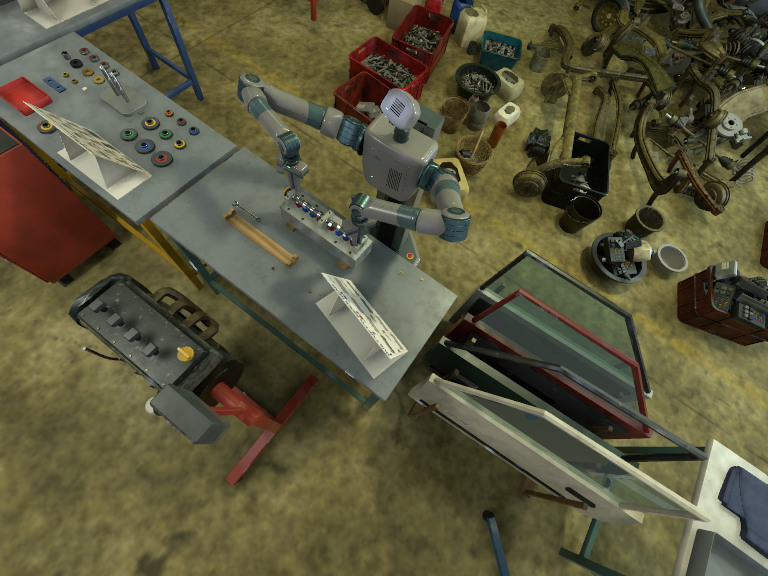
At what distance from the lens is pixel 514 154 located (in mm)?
3370

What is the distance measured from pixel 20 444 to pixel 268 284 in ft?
5.807

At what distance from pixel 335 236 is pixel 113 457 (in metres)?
1.800

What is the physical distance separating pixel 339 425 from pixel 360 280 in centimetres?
106.2

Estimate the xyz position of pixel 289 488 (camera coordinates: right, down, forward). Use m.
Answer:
(-0.543, 1.152, 2.076)

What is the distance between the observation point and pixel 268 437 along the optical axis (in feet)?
6.874

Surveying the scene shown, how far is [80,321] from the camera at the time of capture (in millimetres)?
1394

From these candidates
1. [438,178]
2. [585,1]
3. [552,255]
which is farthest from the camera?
[585,1]

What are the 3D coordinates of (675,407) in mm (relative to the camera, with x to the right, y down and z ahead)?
(2076, 851, 2575)

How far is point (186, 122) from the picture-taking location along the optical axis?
1.918 metres

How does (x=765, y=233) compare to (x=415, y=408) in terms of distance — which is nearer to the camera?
(x=415, y=408)

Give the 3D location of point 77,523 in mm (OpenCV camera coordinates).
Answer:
(-1604, 1233, 1892)

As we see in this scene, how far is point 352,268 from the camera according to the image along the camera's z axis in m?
1.681

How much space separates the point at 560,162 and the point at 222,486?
323.1 cm

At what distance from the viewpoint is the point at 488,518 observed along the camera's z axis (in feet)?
6.843

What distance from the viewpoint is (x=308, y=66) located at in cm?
348.7

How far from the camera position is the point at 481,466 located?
7.397 feet

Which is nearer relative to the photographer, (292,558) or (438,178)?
(438,178)

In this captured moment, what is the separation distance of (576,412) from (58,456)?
2888 mm

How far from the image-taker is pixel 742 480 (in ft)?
5.234

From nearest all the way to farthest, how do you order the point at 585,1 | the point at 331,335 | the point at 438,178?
the point at 438,178
the point at 331,335
the point at 585,1

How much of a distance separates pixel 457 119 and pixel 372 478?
9.538 ft

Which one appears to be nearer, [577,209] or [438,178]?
[438,178]
